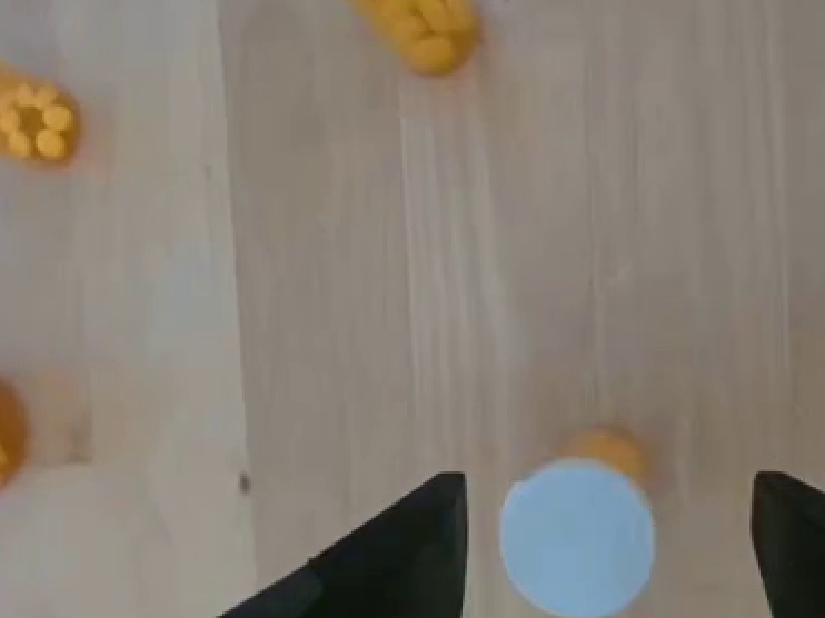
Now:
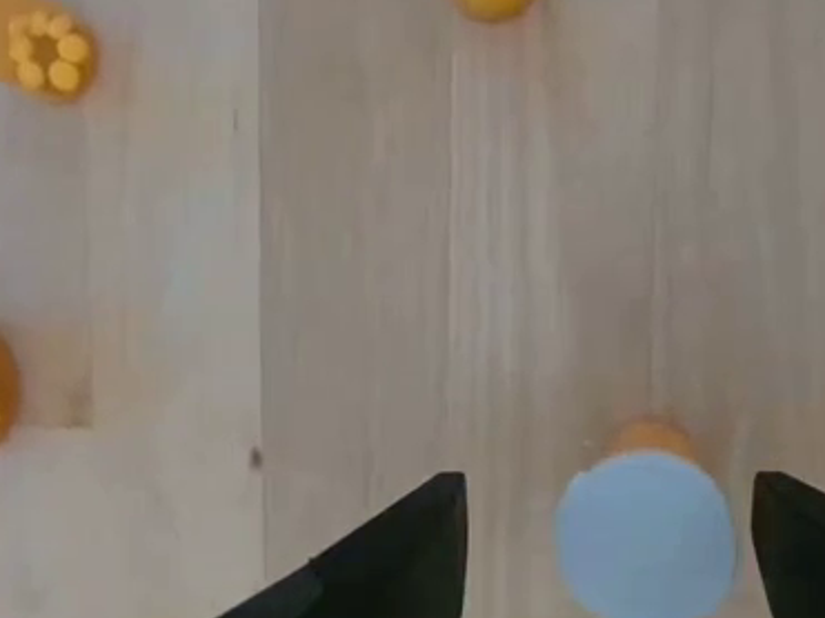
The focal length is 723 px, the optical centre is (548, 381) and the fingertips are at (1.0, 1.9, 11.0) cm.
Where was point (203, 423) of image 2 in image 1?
[194, 454]
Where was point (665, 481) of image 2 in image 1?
[589, 486]
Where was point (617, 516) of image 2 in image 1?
[551, 518]
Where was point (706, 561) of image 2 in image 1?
[627, 553]
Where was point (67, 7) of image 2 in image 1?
[51, 80]
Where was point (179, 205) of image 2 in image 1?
[160, 256]
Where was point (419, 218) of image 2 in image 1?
[379, 254]
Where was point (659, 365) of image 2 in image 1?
[604, 376]
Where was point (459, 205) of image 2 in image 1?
[414, 239]
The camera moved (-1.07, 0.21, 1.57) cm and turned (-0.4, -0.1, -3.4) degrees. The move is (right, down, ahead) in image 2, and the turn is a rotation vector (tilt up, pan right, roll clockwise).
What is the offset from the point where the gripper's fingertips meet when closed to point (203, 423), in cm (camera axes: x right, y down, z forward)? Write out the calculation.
In image 1: (194, 454)
Lens distortion: small, but the shift is too small to rely on once the turn is undone
Depth by eye ≈ 17.8 cm
Right of the camera = (x - centre x) · depth / focal length = (203 - 548) · 17.8 / 723 = -8.5 cm
Down from the camera = (y - centre y) · depth / focal length = (423 - 381) · 17.8 / 723 = 1.0 cm
Offset = (right, down, depth) - fingertips = (-8.5, 1.0, 17.8) - (1.0, 1.9, 11.0) = (-9.5, -0.9, 6.8) cm
Would closing now pinch that exact spot? no
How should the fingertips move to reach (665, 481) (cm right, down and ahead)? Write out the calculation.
In image 1: (589, 486)
Lens distortion: small
Corrected for the turn = (589, 486) rotated by (0.4, 0.1, 3.4) degrees = (584, 483)
Parallax in x = 584 - 665 = -81 px
Pixels from centre = 584 - 548 = 36 px
Depth = (focal length · move right - pixels from centre · move ahead) / parallax = (723 · (-1.07) - 36 · 1.57) / (-81) = (-773.61 - 56.52) / (-81) = -830.13 / (-81) = 10.2 cm
Right of the camera = (x - centre x) · depth / focal length = (665 - 548) · 10.2 / 723 = 1.7 cm
Down from the camera = (y - centre y) · depth / focal length = (481 - 381) · 10.2 / 723 = 1.4 cm
Offset = (right, down, depth) - fingertips = (1.7, 1.4, 10.2) - (1.0, 1.9, 11.0) = (0.7, -0.5, -0.8) cm
Would closing now pinch that exact spot? yes
